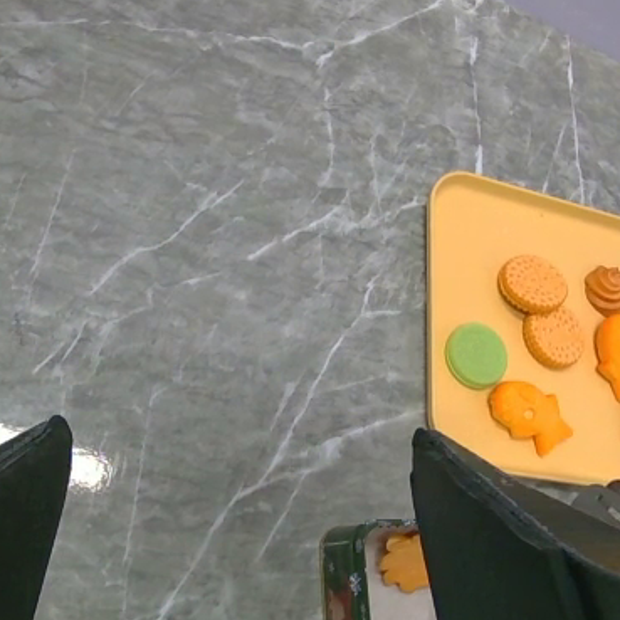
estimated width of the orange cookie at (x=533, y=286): 0.049 m.
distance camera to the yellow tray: 0.493 m.
